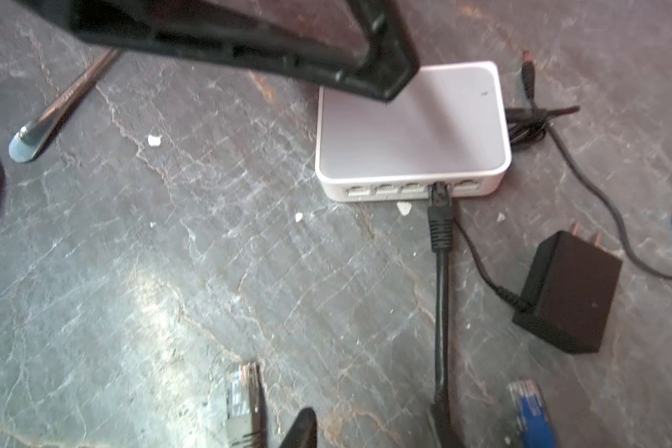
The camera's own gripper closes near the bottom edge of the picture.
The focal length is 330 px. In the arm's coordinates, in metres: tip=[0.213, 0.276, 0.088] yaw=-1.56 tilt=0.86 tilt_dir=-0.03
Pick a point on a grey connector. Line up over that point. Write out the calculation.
Grey connector: at (242, 414)
Where the gripper would land: (355, 408)
Gap right in the picture ≈ -0.053 m
Gap up in the picture ≈ -0.001 m
Picture right, in the arm's axes = (cos(yaw), sin(yaw)) = (cos(-1.56), sin(-1.56)) = (0.011, -1.000)
Picture up, in the arm's axes = (-sin(yaw), cos(yaw)) = (1.000, 0.011)
Move = gap right × picture right + gap up × picture up = -0.053 × (0.011, -1.000) + (-0.001) × (1.000, 0.011) = (-0.002, 0.053) m
New position = tip + move = (0.213, 0.276) + (-0.002, 0.053) = (0.211, 0.329) m
Distance to move = √((-0.002)² + 0.053²) = 0.053 m
Lined up before moving (within 0.02 m)? 0.053 ≥ 0.02, so no
